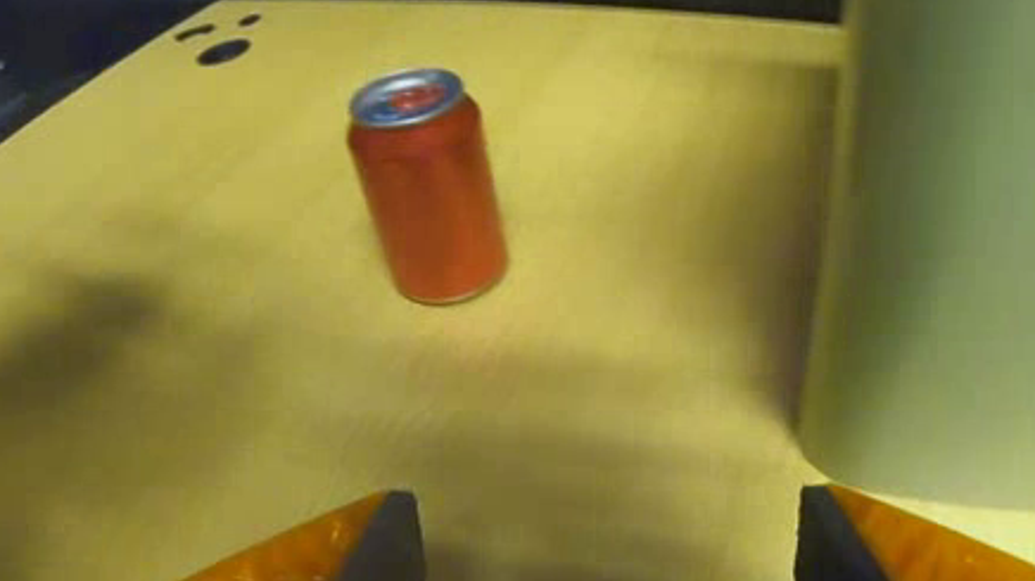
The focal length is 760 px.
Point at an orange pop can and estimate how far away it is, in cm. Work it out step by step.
Location: (421, 148)
Opposite edges: (367, 199), (490, 174)
Apparent size = √((490 − 367)² + (199 − 174)²) = 126 px
True size ≈ 5.6 cm
Depth = focal length × true size / apparent size = 760 × 5.6 / 126 = 33.8 cm
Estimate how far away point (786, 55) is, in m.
0.55
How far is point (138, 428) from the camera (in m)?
0.30
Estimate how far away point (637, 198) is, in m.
0.42
